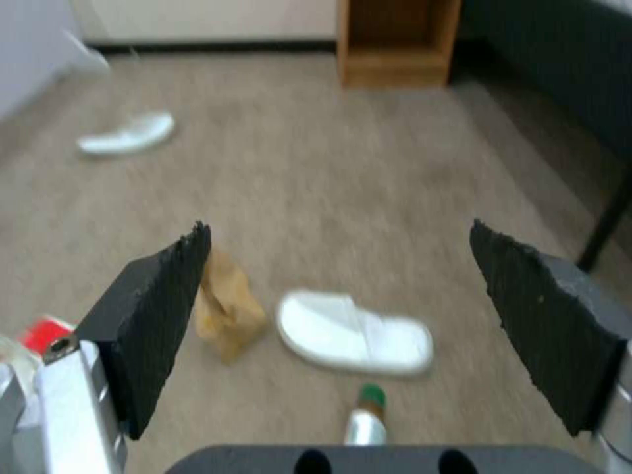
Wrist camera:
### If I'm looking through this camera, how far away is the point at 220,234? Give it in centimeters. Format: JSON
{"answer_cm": 73.3}

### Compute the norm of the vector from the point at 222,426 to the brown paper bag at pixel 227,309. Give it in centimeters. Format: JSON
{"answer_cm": 14.9}

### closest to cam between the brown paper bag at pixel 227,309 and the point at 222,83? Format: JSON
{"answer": "brown paper bag at pixel 227,309"}

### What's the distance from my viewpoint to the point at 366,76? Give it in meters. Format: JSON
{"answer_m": 1.213}

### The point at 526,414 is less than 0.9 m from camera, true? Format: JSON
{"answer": true}

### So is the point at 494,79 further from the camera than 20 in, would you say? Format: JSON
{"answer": true}

